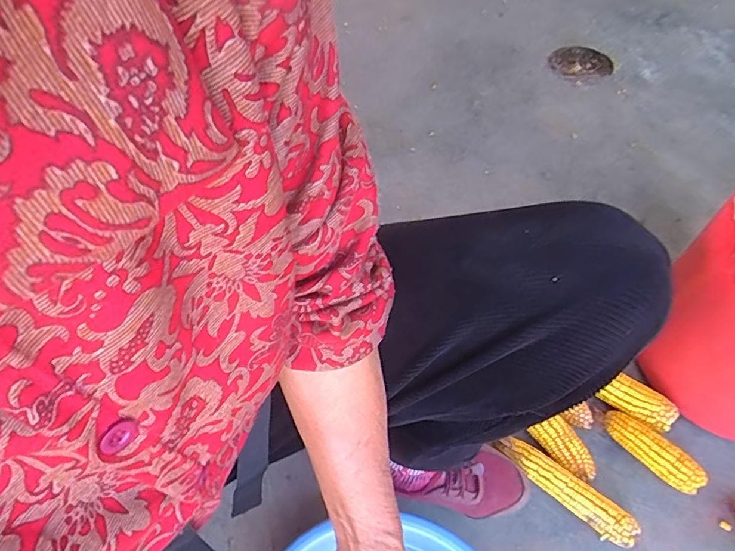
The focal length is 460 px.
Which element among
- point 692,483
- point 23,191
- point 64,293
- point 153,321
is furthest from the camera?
point 692,483

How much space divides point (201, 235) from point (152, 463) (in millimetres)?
106

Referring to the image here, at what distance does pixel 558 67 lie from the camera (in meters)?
1.216

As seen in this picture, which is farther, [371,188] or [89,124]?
[371,188]

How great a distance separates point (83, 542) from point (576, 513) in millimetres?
629

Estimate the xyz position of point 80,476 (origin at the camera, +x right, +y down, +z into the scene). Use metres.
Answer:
(-0.125, 0.088, 0.189)

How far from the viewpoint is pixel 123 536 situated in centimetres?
20.3

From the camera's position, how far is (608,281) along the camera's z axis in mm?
282

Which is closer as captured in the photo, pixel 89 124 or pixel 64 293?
pixel 89 124

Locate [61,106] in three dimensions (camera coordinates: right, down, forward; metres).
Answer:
(-0.070, -0.038, 0.099)

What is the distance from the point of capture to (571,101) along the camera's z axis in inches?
44.57

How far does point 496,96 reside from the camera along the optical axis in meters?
1.167

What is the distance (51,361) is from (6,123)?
8.7cm

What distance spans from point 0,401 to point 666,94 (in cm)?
141.3

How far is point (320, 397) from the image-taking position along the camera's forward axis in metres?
0.321

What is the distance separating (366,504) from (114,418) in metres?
0.227

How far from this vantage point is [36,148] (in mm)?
97

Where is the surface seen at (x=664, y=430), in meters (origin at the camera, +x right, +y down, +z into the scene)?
(0.413, 0.219, 0.689)

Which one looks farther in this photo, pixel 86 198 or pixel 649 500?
pixel 649 500

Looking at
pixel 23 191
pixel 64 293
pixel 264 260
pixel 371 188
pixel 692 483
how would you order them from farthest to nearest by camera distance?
pixel 692 483
pixel 371 188
pixel 264 260
pixel 64 293
pixel 23 191

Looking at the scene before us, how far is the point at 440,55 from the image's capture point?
52.35 inches

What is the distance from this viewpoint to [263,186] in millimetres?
170

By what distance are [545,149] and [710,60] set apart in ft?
1.937
